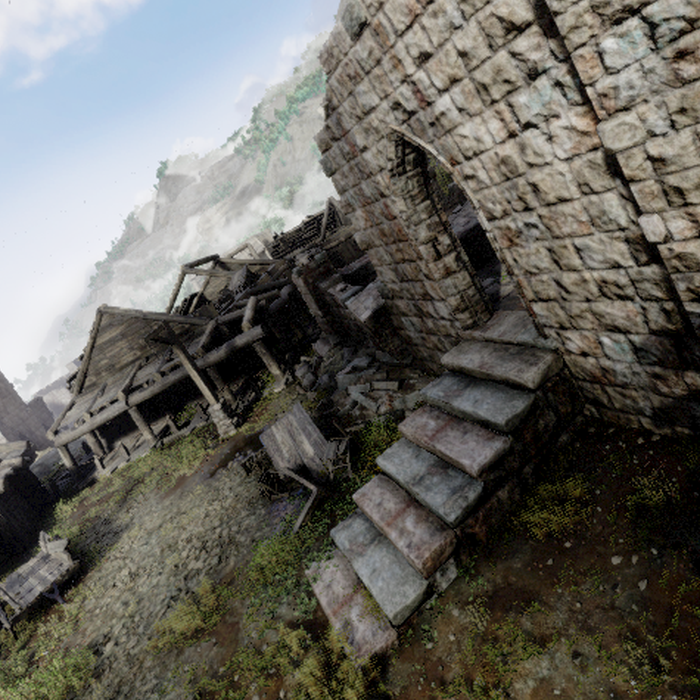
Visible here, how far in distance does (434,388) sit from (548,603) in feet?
13.0

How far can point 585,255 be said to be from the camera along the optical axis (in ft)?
19.8

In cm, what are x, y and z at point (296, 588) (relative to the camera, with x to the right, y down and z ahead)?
(-98, 416, 875)

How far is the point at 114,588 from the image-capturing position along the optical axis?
39.2 ft

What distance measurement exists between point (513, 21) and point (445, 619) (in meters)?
7.38

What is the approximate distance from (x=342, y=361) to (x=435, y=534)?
366 inches

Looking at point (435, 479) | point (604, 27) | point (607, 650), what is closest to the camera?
point (604, 27)

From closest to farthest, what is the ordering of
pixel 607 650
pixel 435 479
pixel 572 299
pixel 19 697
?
pixel 607 650, pixel 572 299, pixel 435 479, pixel 19 697

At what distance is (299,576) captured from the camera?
896cm

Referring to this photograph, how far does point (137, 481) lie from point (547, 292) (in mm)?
16823

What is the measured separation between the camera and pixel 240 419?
695 inches

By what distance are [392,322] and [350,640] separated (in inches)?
290

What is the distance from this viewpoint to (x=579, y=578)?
6241 mm

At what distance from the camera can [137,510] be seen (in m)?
15.7

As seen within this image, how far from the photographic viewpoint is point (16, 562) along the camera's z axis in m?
17.4

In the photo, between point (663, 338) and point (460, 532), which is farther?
point (460, 532)

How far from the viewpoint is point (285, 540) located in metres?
9.98

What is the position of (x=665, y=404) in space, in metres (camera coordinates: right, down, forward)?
(4.05, 0.66, 6.59)

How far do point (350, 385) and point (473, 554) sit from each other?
713 cm

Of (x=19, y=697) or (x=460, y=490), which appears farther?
(x=19, y=697)

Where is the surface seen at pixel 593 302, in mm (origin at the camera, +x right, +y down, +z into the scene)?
(3165, -659, 6461)

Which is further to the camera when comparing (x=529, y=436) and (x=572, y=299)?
(x=529, y=436)

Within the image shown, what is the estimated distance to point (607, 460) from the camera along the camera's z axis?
717 centimetres
